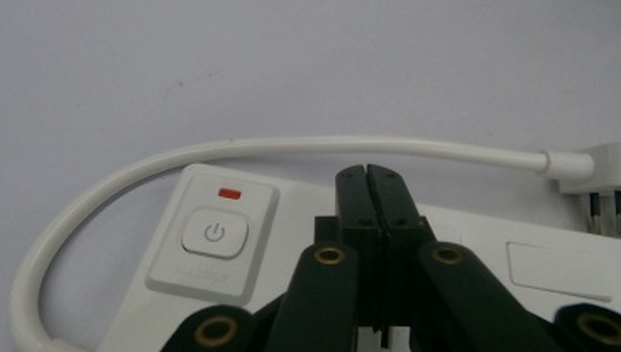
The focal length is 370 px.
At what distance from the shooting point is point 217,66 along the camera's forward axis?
0.19 m

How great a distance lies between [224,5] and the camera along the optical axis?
0.705 feet

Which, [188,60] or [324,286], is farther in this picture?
[188,60]

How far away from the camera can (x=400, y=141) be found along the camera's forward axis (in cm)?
13.6

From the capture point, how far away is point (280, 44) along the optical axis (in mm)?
198

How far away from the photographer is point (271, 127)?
165 mm

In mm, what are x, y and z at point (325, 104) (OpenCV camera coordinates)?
(7, -34, 175)

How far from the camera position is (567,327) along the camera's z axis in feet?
0.18

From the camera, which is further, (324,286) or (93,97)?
(93,97)

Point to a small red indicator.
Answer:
(229, 195)

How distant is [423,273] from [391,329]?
24 millimetres

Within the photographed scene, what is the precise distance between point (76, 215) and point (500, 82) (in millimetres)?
202

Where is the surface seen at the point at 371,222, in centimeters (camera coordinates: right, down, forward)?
(1.3, 1.0, 7.7)

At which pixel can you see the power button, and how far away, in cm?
[215, 232], 10.8 cm

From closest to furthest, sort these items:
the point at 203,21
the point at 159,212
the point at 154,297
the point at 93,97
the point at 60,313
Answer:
1. the point at 154,297
2. the point at 60,313
3. the point at 159,212
4. the point at 93,97
5. the point at 203,21

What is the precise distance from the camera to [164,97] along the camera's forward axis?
17.3cm

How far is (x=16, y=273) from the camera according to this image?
126 millimetres

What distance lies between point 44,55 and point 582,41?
0.978 feet

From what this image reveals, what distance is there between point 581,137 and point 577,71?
0.05m
